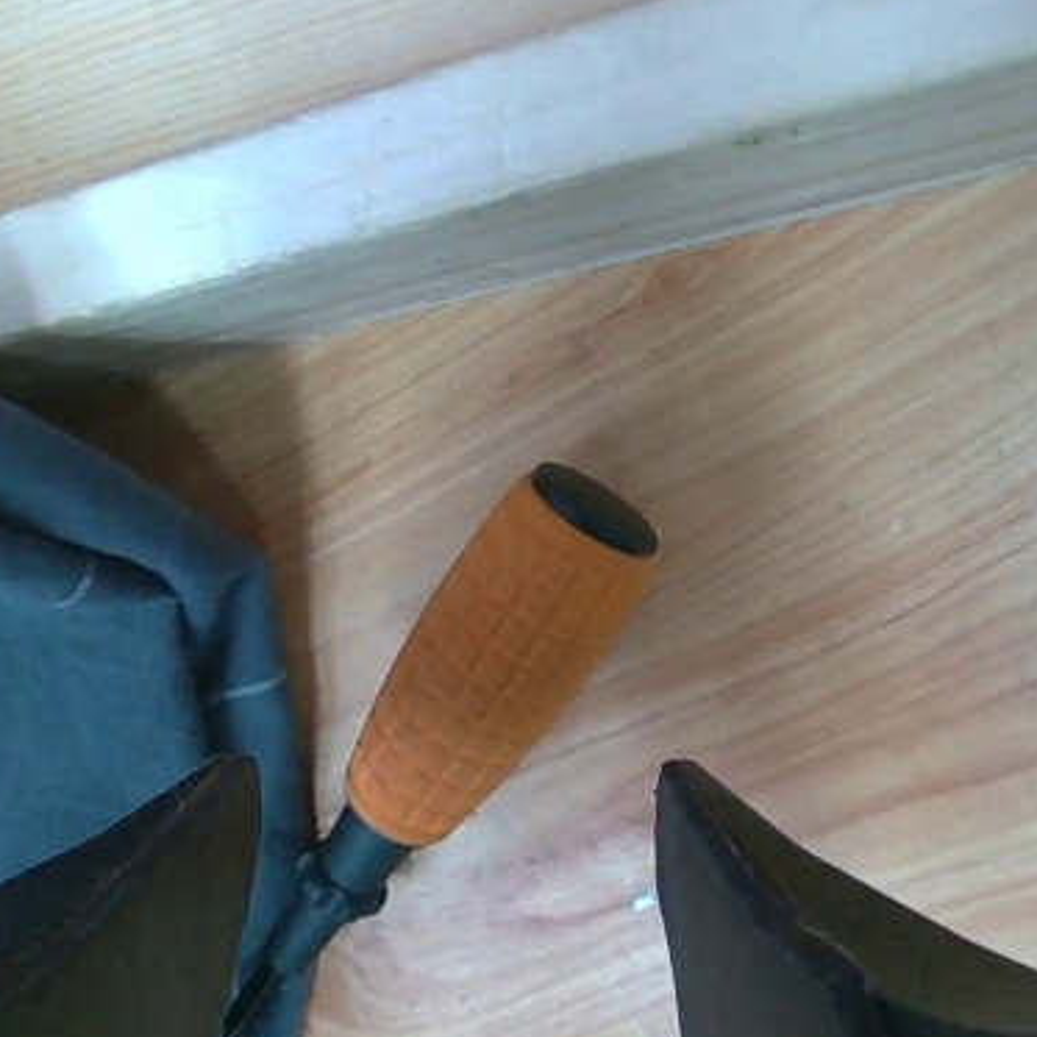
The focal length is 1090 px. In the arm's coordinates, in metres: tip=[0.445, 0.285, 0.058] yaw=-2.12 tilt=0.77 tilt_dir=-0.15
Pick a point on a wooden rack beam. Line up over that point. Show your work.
Wooden rack beam: at (593, 157)
Spot straight below the gripper: (501, 758)
Gap right in the picture ~ 0.024 m
Gap up in the picture ~ 0.077 m
Picture right, in the arm's axes = (cos(yaw), sin(yaw)) = (cos(-2.12), sin(-2.12)) = (-0.522, -0.853)
Picture up, in the arm's axes = (-sin(yaw), cos(yaw)) = (0.853, -0.522)
Move = gap right * picture right + gap up * picture up = 0.024 * (-0.522, -0.853) + 0.077 * (0.853, -0.522) = (0.053, -0.061) m
Target = tip + move = (0.445, 0.285) + (0.053, -0.061) = (0.498, 0.224) m
Length of the move = sqrt(0.053**2 + (-0.061)**2) = 0.081 m
Lined up before the move (within 0.02 m)? 0.081 >= 0.02, so no
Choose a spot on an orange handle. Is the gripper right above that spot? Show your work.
Orange handle: at (496, 657)
Spot straight below the gripper: (501, 758)
Gap right in the picture ~ 0.002 m
Gap up in the picture ~ 0.016 m
Picture right, in the arm's axes = (cos(yaw), sin(yaw)) = (cos(-2.12), sin(-2.12)) = (-0.522, -0.853)
Picture up, in the arm's axes = (-sin(yaw), cos(yaw)) = (0.853, -0.522)
Move = gap right * picture right + gap up * picture up = 0.002 * (-0.522, -0.853) + 0.016 * (0.853, -0.522) = (0.013, -0.010) m
Target = tip + move = (0.445, 0.285) + (0.013, -0.010) = (0.458, 0.275) m
Length of the move = sqrt(0.013**2 + (-0.010)**2) = 0.016 m
Lined up (within 0.02 m)? 0.016 < 0.02, so yes
